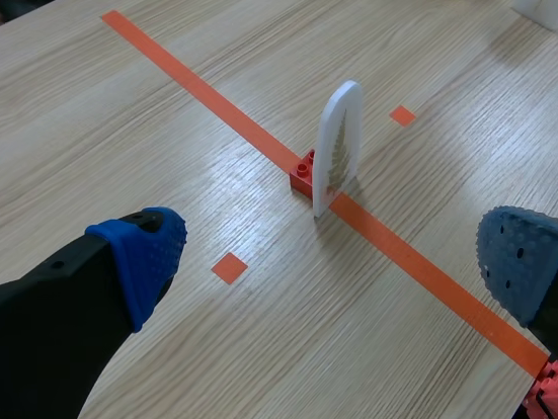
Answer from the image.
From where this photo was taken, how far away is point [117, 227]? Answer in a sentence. The picture puts point [117, 227] at a depth of 9.2 cm.
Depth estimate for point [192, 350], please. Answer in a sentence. The camera depth at point [192, 350] is 27.6 cm.
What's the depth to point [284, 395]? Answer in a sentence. Looking through the camera, point [284, 395] is about 26.0 cm away.
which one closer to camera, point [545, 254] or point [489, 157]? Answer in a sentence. The nearer to the camera, of point [545, 254] and point [489, 157], is point [545, 254].
